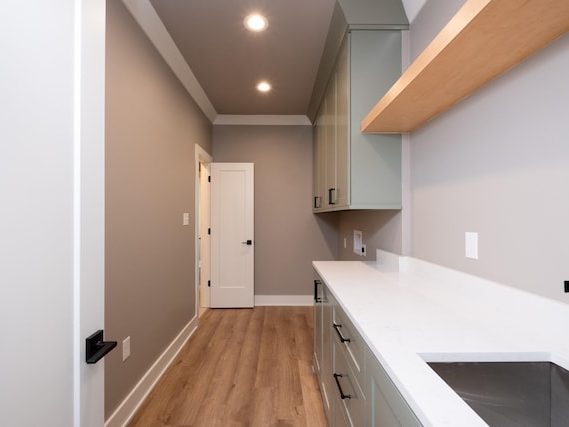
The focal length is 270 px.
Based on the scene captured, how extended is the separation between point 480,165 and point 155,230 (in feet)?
6.75

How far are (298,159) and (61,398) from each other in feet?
11.5

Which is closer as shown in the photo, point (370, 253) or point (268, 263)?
point (370, 253)

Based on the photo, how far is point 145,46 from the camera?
1871 mm

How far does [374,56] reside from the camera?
5.67 feet

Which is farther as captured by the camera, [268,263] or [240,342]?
[268,263]

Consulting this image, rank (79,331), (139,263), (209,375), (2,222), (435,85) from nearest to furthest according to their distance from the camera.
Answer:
(2,222) < (79,331) < (435,85) < (139,263) < (209,375)

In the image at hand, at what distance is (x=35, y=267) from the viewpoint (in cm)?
55

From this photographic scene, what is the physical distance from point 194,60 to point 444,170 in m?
2.19

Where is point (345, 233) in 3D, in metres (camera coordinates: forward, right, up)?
(3.31, 0.74, -0.24)

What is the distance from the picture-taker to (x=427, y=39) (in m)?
1.53

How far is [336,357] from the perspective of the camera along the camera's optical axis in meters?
1.36

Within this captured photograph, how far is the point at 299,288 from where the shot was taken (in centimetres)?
382

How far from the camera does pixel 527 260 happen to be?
976mm

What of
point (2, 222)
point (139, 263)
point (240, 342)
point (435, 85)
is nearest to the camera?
point (2, 222)

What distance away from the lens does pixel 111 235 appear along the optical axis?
1503 mm

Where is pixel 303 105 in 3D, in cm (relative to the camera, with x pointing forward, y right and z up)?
(336, 23, 134)

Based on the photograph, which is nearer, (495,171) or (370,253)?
(495,171)

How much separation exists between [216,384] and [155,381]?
45cm

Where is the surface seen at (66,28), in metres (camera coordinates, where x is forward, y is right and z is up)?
(0.64, -0.52, 0.44)

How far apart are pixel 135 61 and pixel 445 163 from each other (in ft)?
6.48

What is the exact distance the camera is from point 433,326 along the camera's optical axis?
3.14ft

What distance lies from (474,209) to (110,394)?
6.85 feet
